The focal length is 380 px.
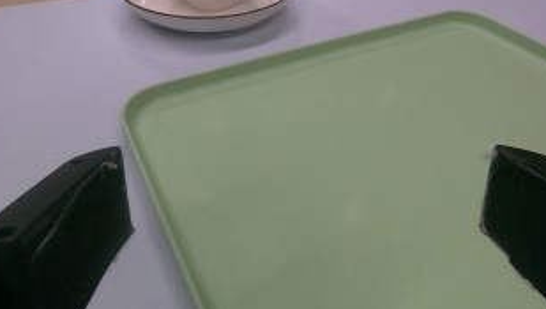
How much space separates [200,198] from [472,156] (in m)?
0.18

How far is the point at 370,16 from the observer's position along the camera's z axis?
1.352 ft

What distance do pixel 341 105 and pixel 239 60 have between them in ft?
0.34

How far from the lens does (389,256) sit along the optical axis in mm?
205

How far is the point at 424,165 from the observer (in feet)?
0.83

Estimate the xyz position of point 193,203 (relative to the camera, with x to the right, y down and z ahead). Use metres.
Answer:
(-0.046, 0.028, 0.219)

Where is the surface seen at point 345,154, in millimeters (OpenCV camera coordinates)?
(48, 0, 256)

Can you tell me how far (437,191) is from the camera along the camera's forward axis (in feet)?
0.79

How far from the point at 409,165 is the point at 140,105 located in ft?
0.62

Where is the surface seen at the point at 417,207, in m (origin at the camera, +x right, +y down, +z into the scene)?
(0.085, 0.031, 0.230)

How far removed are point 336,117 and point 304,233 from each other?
0.343ft

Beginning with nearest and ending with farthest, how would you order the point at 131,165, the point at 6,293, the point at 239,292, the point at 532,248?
the point at 6,293 < the point at 532,248 < the point at 239,292 < the point at 131,165

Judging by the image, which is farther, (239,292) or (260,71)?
(260,71)

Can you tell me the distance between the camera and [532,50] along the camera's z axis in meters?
0.36

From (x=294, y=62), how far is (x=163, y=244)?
193 millimetres

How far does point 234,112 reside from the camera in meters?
0.28

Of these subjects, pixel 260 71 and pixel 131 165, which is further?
pixel 260 71

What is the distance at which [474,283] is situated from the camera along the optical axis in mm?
199

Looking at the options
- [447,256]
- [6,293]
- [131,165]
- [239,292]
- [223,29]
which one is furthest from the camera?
[223,29]

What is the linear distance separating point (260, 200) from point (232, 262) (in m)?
0.04

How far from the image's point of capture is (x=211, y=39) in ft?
1.17

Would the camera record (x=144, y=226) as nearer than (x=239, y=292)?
No

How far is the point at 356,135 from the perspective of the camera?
270 millimetres
